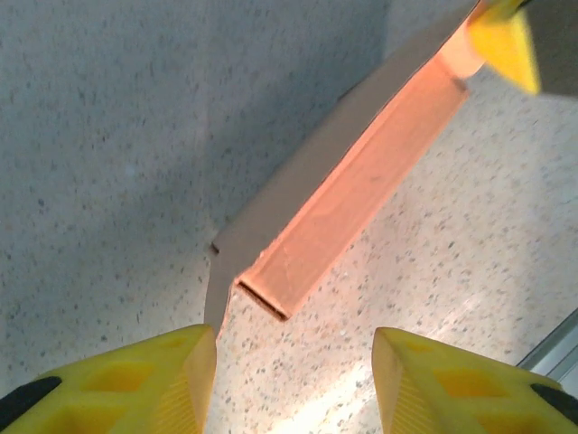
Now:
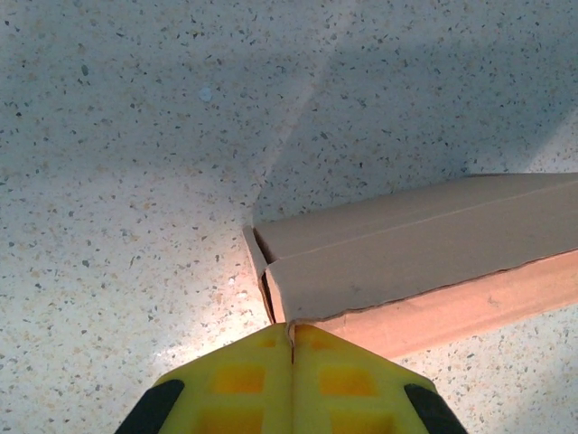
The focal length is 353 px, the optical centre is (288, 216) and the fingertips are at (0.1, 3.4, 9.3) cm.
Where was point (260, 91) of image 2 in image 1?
[167, 147]
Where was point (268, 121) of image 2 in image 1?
[183, 163]
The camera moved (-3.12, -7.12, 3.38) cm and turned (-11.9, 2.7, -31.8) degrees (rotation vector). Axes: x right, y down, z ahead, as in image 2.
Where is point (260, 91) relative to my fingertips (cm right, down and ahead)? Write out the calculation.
Match in image 1: (167, 147)
Lens distortion: small
Corrected for the turn = (167, 147) rotated by (11.9, -2.7, 31.8) degrees = (219, 3)
Shift in y = 3 - 91 = -88 px
Pixels from centre = 3 - 216 = -213 px
Depth = (focal length × move down - pixels from centre × move ahead) / shift = (353 × (-7.12) - (-213) × 3.38) / (-88) = (-2513.36 - (-719.94)) / (-88) = -1793.42 / (-88) = 20.4 cm
Right of the camera = (x - centre x) × depth / focal length = (260 - 288) × 20.4 / 353 = -1.6 cm
Down from the camera = (y - centre y) × depth / focal length = (91 - 216) × 20.4 / 353 = -7.2 cm
Offset = (right, down, depth) - fingertips = (-1.6, -7.2, 20.4) - (0.1, 3.4, 9.3) = (-1.7, -10.6, 11.1) cm
If I closed now, would that point be between the fingertips? no
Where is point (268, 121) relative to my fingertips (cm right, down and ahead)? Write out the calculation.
Match in image 1: (183, 163)
Lens distortion: small
Corrected for the turn = (183, 163) rotated by (11.9, -2.7, 31.8) degrees = (226, 29)
Shift in y = 29 - 121 = -92 px
Pixels from centre = 29 - 216 = -187 px
Depth = (focal length × move down - pixels from centre × move ahead) / shift = (353 × (-7.12) - (-187) × 3.38) / (-92) = (-2513.36 - (-632.06)) / (-92) = -1881.3 / (-92) = 20.4 cm
Right of the camera = (x - centre x) × depth / focal length = (268 - 288) × 20.4 / 353 = -1.2 cm
Down from the camera = (y - centre y) × depth / focal length = (121 - 216) × 20.4 / 353 = -5.5 cm
Offset = (right, down, depth) - fingertips = (-1.2, -5.5, 20.4) - (0.1, 3.4, 9.3) = (-1.3, -8.9, 11.1) cm
If I closed now, would that point be between the fingertips? no
